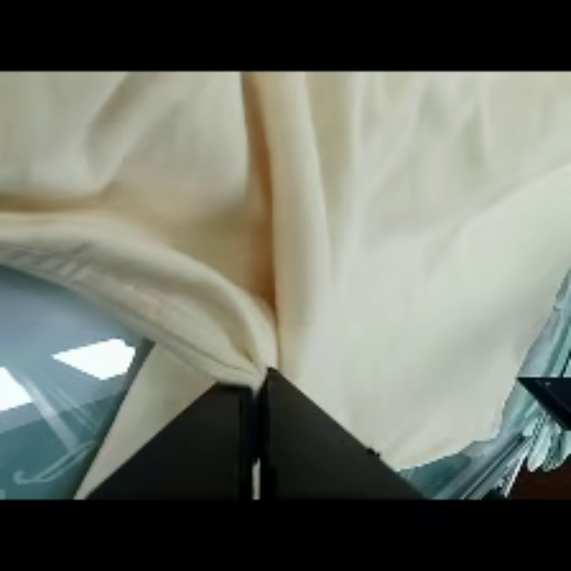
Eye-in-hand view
**Does the gap between the lens and the spot at pixel (44, 470) exceed 34 cm?**
no

